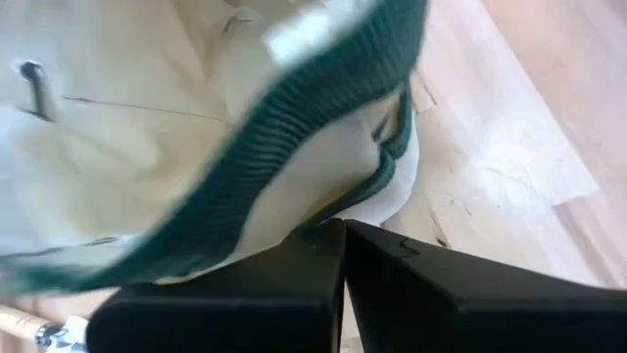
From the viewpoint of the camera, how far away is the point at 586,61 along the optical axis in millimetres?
150

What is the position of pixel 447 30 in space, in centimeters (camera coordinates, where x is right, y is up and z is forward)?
(7.3, 8.1, 17.4)

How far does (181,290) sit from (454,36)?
186 millimetres

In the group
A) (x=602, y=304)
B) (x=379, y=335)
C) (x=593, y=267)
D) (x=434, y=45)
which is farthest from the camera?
(x=434, y=45)

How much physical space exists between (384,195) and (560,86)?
9.9cm

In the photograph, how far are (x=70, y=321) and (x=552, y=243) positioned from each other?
328 mm

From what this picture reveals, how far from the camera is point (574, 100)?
150 mm

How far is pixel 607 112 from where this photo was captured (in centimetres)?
14.5

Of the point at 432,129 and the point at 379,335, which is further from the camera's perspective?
the point at 432,129

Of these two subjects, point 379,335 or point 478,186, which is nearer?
point 379,335

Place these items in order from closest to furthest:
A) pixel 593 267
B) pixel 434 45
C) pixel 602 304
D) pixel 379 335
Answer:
1. pixel 602 304
2. pixel 379 335
3. pixel 593 267
4. pixel 434 45

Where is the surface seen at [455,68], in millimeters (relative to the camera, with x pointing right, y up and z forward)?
(76, 60, 170)

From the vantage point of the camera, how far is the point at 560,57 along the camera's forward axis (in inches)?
6.04

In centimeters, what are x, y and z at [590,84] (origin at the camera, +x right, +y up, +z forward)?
(13.0, 4.4, 14.8)

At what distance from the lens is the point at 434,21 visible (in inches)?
6.96

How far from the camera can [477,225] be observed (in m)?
0.158

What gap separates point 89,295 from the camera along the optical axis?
0.245m

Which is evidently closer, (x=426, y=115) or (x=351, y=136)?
(x=351, y=136)

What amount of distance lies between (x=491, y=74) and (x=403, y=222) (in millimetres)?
89

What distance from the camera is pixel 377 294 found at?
7.0cm

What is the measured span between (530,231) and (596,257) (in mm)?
26

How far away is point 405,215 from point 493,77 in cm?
8.4

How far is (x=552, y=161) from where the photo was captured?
150mm
